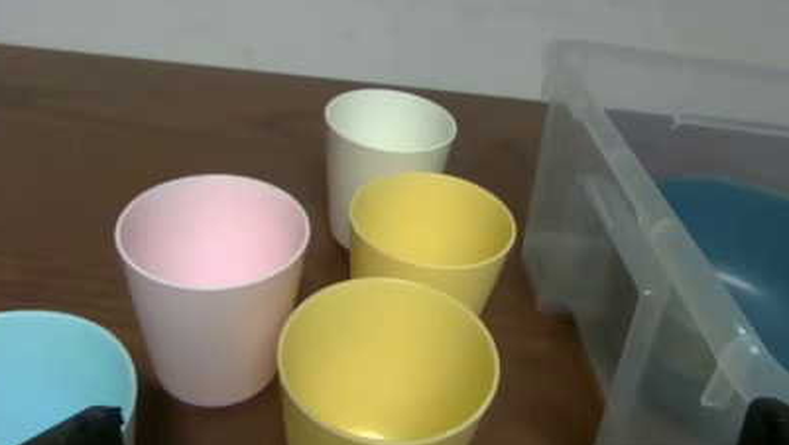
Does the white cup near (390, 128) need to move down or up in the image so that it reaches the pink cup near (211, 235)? down
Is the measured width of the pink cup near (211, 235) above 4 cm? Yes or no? yes
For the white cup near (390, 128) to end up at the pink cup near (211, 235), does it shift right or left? left
